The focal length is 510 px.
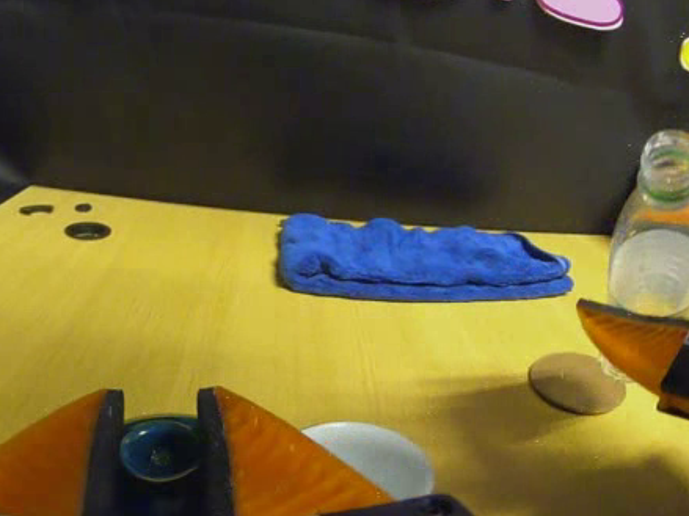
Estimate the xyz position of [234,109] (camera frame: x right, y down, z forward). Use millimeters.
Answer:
(-128, -204, 580)

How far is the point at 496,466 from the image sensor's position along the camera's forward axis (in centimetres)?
31.2

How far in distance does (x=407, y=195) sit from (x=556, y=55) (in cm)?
30.2

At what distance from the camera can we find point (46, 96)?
52.4cm

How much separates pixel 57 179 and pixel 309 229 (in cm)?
37.1

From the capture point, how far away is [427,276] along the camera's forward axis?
21.81 inches

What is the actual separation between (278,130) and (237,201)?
12.7cm

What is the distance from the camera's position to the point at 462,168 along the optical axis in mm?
680

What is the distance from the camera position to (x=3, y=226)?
522 millimetres

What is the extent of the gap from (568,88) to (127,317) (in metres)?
0.631

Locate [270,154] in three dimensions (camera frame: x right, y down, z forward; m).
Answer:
(-0.092, -0.148, 0.629)

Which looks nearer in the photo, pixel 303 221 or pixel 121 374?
pixel 121 374

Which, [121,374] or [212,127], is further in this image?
[212,127]

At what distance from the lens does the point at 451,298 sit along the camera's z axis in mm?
541

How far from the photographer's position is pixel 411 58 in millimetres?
570

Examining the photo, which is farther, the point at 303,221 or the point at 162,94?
the point at 303,221

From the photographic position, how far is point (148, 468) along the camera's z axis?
117 mm
